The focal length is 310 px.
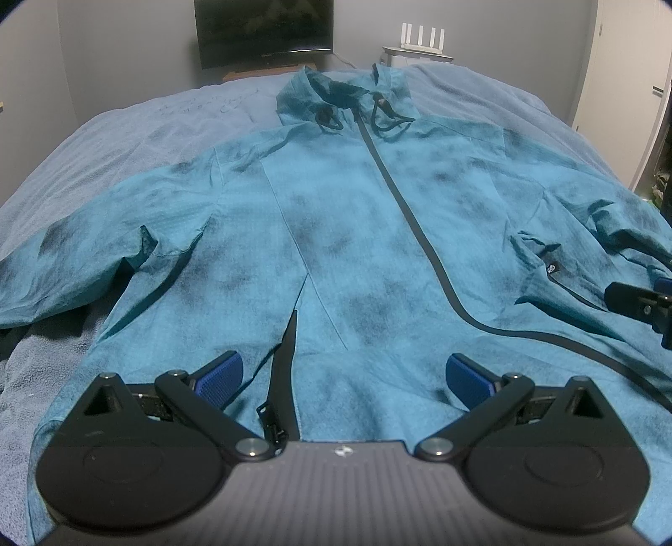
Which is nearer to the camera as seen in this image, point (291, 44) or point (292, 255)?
point (292, 255)

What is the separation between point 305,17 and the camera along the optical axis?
1.478 meters

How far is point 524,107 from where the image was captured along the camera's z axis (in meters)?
0.688

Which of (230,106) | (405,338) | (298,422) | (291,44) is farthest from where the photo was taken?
(291,44)

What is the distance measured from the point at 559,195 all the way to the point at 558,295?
245 millimetres

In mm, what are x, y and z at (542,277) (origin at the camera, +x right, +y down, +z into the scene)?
(228, -3, 299)

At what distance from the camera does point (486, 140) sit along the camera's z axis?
1.744ft

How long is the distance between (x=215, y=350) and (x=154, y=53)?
7.981ft

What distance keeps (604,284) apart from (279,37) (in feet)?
7.085

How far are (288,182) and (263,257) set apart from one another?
14.8 centimetres

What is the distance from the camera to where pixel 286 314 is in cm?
29.6

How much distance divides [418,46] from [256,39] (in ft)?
3.797

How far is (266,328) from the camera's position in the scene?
0.924ft

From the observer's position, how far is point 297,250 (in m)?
0.353

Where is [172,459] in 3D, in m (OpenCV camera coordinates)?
(-0.034, 0.037, 0.050)

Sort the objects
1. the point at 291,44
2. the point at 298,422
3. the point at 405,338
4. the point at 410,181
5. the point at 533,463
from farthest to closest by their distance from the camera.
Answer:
1. the point at 291,44
2. the point at 410,181
3. the point at 405,338
4. the point at 298,422
5. the point at 533,463

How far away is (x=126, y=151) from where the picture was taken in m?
0.539

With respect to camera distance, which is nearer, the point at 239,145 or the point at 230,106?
the point at 239,145

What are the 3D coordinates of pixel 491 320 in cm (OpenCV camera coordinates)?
(15.9, 4.2, 30.1)

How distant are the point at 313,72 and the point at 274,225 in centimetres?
45.5

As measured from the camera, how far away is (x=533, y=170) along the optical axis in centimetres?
47.8

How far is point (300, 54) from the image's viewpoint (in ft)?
5.588

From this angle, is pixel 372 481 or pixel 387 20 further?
pixel 387 20
